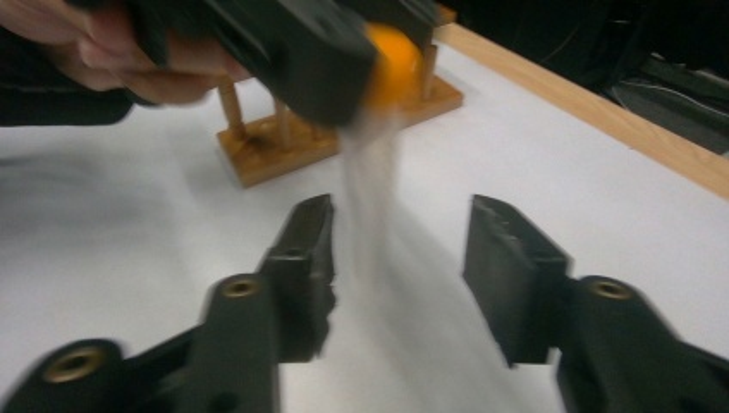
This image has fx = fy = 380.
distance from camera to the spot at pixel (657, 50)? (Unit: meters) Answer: Approximately 1.736m.
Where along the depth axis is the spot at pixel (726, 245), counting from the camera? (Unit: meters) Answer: Approximately 0.274m.
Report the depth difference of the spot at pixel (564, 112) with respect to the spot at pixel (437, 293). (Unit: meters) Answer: Approximately 0.145m.
